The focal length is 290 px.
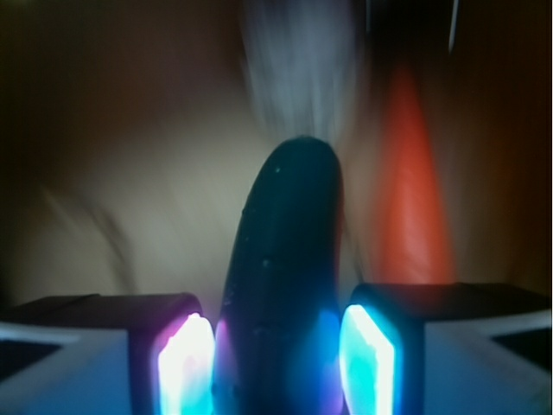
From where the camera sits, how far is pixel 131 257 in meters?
0.14

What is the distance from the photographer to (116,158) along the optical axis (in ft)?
0.48

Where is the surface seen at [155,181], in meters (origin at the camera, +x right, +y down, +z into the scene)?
(-0.056, -0.016, 0.147)

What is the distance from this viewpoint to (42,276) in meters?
0.15

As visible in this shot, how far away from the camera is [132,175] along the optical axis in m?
0.15

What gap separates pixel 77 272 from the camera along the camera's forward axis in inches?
5.65

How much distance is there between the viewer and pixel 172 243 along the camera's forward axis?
143mm

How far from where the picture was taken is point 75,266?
0.14 m

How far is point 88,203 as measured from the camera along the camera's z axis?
5.77 inches

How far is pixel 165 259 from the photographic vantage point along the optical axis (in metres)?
0.14
